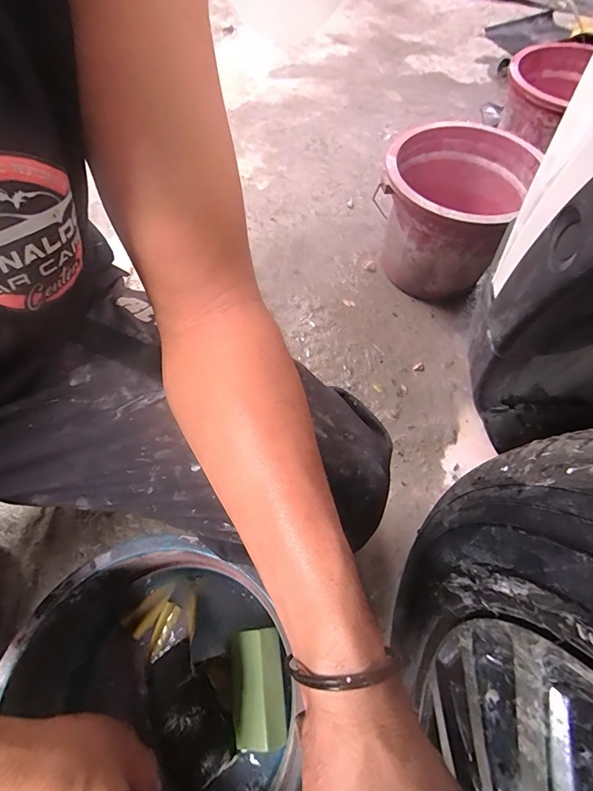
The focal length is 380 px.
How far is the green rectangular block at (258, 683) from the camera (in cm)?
38.9
